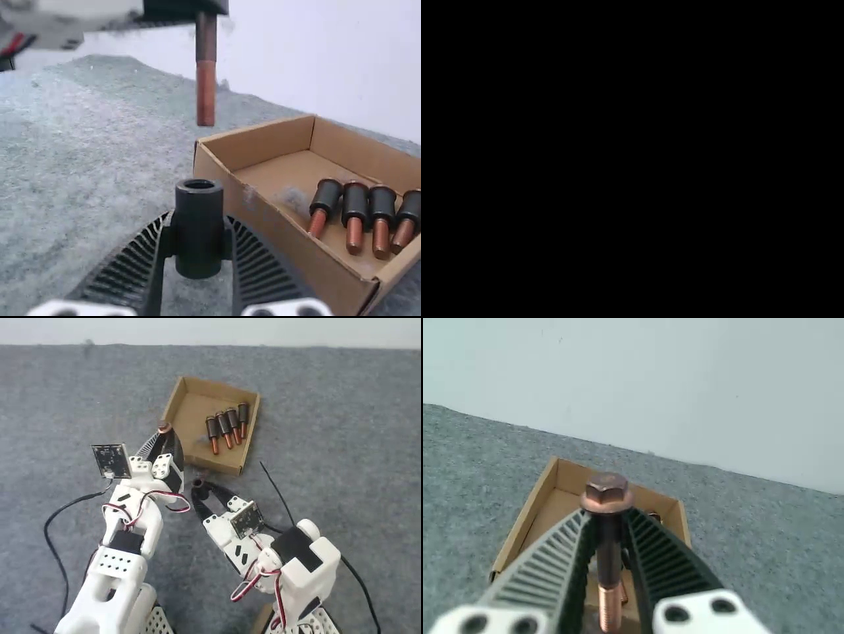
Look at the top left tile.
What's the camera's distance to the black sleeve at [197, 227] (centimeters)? Approximately 10.9 cm.
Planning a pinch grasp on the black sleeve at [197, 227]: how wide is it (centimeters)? My estimate is 1.9 cm.
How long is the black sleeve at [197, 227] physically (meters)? It's about 0.038 m long.
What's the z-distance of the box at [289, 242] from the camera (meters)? Close to 0.163 m.
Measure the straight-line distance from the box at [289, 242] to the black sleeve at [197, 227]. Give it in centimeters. Around 7.4 cm.
